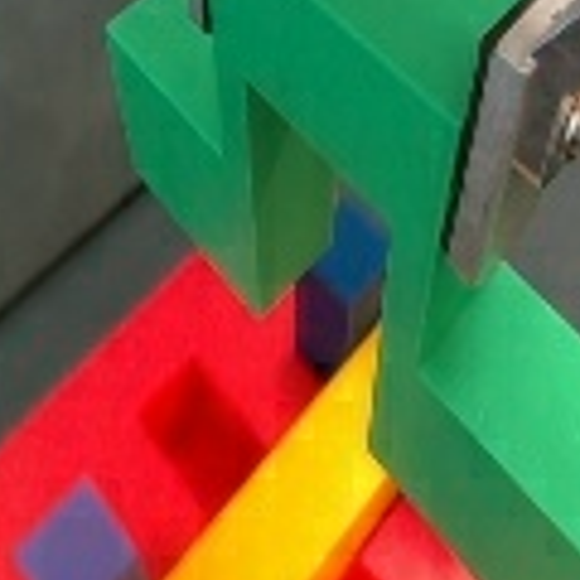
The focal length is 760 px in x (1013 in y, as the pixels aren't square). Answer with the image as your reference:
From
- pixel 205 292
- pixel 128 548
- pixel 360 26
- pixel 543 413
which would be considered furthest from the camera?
pixel 205 292

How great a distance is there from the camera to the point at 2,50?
413mm

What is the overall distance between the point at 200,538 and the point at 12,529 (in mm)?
87

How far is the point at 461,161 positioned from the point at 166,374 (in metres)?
0.24

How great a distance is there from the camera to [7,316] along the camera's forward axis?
42.6 cm

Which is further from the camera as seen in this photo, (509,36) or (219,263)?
(219,263)

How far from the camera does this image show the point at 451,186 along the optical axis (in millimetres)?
128

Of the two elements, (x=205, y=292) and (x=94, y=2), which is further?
(x=94, y=2)

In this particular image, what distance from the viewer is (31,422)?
335mm

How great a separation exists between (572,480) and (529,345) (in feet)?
0.08

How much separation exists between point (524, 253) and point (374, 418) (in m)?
0.27

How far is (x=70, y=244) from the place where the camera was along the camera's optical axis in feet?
1.45

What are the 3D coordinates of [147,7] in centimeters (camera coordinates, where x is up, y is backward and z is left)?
(6.2, -21.9, 4.1)

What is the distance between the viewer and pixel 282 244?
21.5cm

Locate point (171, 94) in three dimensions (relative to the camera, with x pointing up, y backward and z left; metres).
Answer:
(0.040, -0.205, 0.032)

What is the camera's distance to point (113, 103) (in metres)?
0.45

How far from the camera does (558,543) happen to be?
0.512ft

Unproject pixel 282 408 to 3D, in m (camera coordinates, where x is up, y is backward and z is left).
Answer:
(-0.039, -0.337, 0.003)

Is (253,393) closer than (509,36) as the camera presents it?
No

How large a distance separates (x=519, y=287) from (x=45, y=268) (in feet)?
1.07

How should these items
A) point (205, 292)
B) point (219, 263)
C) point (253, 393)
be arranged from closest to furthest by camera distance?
point (219, 263), point (253, 393), point (205, 292)

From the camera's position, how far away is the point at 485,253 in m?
0.13
